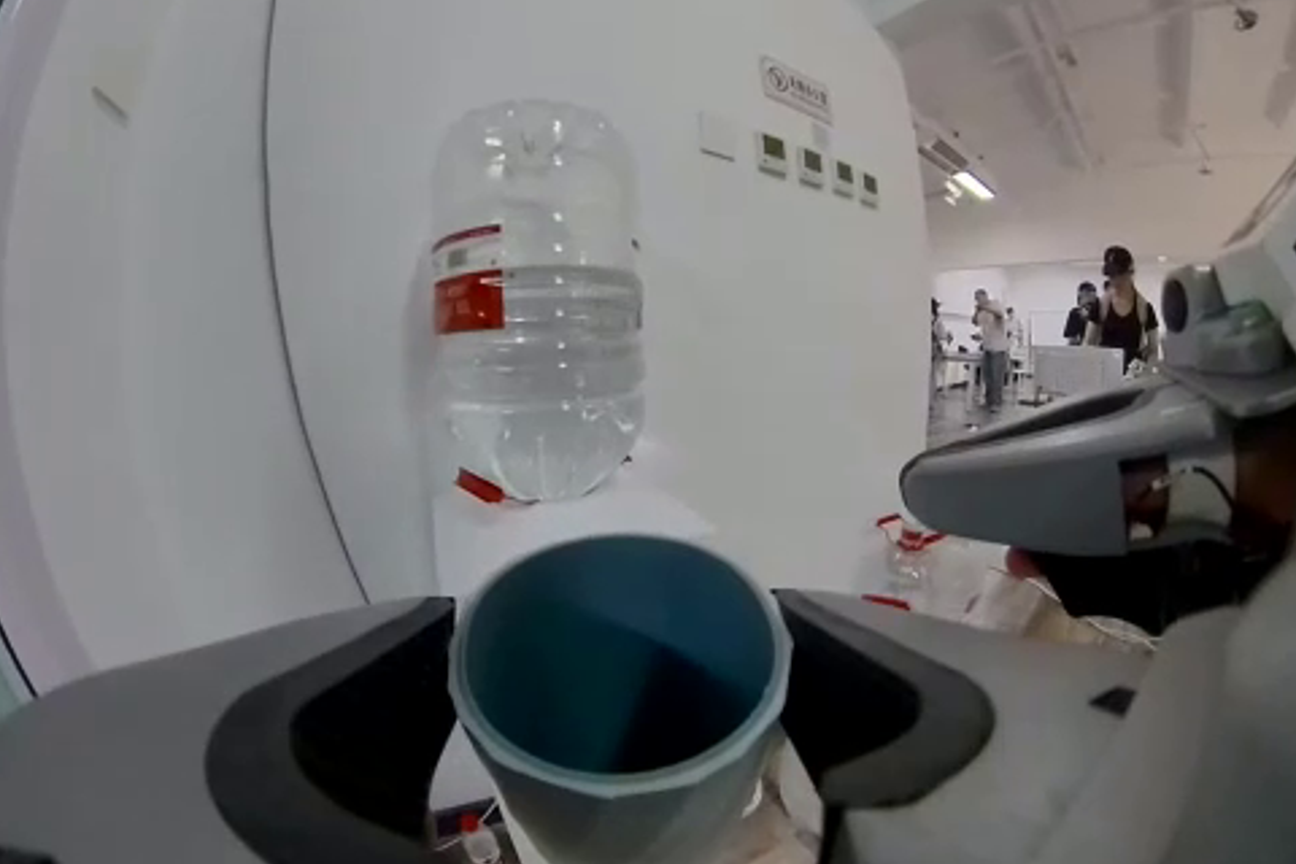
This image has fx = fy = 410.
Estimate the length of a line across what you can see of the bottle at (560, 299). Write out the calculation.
Physical size ≈ 22.3 cm
Edges: (436, 299), (641, 299)
Size in the image = 641 - 436 = 205 px
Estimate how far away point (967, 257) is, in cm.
480.5
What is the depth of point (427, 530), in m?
0.57
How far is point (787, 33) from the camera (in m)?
0.84
